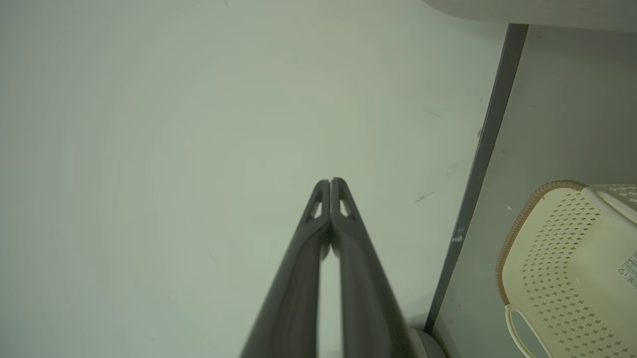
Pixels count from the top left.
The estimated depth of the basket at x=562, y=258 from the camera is 0.434 m.
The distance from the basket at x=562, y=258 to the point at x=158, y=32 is 0.823 m.
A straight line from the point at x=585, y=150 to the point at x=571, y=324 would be 0.289 m long.
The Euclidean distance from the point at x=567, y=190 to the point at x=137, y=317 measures 0.994 m.
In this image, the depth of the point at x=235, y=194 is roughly 0.582 m.
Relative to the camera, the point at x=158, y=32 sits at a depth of 0.402 m.
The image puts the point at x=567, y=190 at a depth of 0.353 m.
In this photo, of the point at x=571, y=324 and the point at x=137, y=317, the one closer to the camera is the point at x=571, y=324.
